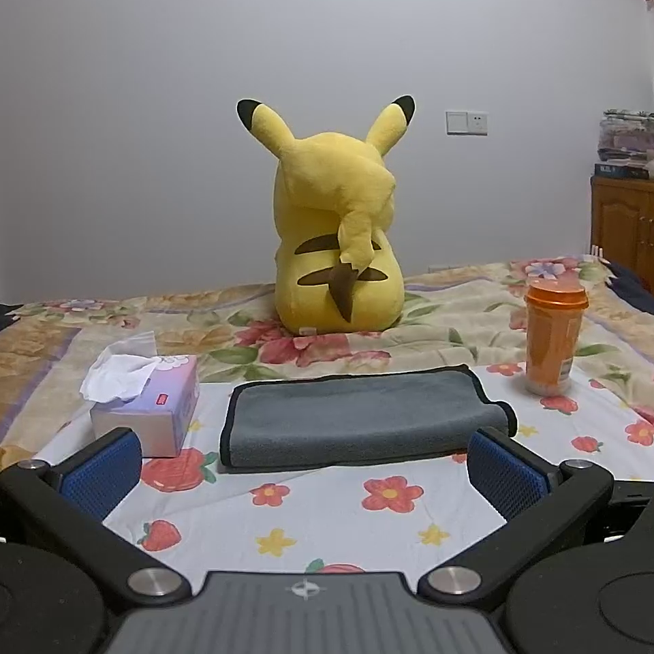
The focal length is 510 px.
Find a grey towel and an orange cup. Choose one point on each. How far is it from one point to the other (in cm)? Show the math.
Grey towel: at (335, 419), depth ≈ 52.7 cm
Orange cup: at (554, 302), depth ≈ 53.7 cm
Difference in the image plane ≈ 28.4 cm
Depth difference = 53.7 - 52.7 = 1.0 cm
Total distance = √(difference in the image plane² + depth difference²) = √(28.4² + 1.0²) = 28.4 cm
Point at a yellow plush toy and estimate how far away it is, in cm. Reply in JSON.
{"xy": [338, 275], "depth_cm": 81.6}
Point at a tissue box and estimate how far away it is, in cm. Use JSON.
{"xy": [161, 413], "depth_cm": 47.3}
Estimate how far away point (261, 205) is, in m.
1.798
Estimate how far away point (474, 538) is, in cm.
35.1
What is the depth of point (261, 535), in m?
0.372
